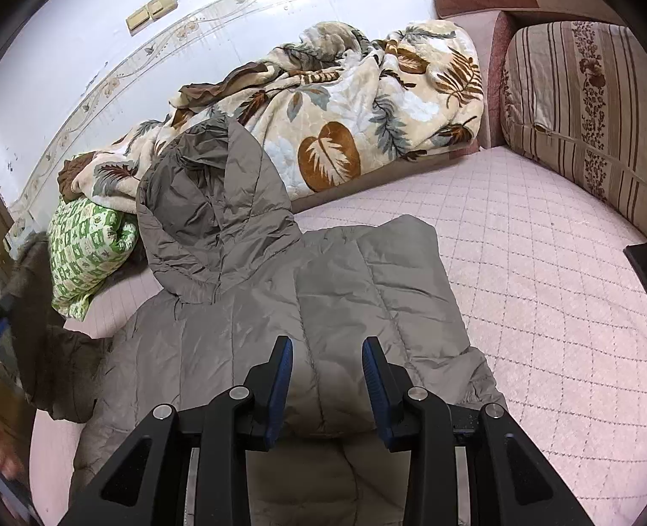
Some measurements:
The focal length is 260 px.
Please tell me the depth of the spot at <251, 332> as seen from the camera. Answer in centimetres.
22.4 cm
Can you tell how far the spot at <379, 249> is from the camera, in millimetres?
238 mm
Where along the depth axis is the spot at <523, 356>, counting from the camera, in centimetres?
16.6 cm
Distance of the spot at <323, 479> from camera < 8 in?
Yes
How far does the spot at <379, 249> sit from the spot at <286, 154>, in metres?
0.296 m
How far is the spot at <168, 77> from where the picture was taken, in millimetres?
523 mm
